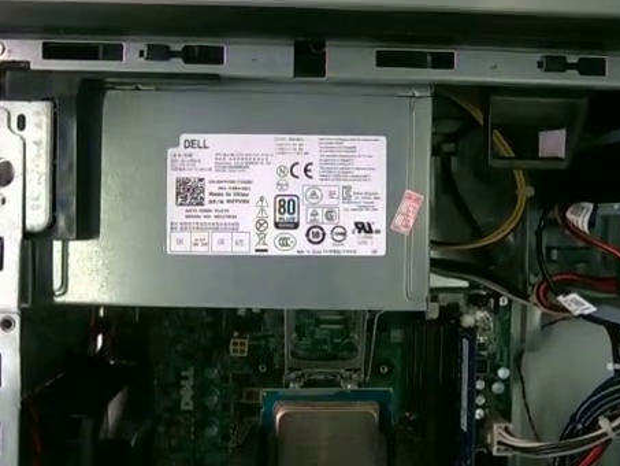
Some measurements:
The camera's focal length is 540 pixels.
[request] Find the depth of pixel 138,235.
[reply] 18.9cm
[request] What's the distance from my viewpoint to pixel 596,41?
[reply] 18.6cm
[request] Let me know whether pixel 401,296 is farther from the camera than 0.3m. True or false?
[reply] false
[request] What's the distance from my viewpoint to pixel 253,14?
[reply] 17.6cm
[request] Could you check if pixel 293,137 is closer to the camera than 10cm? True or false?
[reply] false
